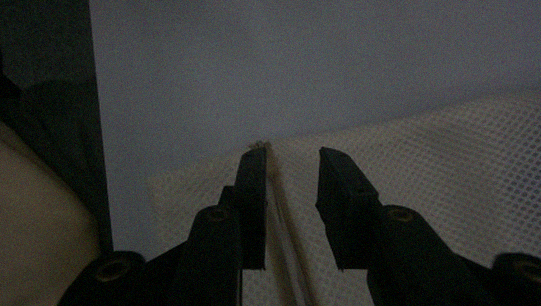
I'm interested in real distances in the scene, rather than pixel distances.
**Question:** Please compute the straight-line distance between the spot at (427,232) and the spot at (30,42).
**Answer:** 42.9 inches

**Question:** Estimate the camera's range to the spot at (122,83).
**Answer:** 6.8 inches

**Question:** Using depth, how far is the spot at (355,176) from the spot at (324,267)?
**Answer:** 3.4 inches

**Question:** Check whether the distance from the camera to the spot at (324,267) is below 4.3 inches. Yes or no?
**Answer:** no

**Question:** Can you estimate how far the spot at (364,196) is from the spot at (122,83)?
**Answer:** 6.4 inches

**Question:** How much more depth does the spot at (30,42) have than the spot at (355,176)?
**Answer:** 28.2 inches

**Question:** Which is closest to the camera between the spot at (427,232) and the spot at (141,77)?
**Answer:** the spot at (427,232)

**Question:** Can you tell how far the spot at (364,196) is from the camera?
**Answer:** 2.8 inches

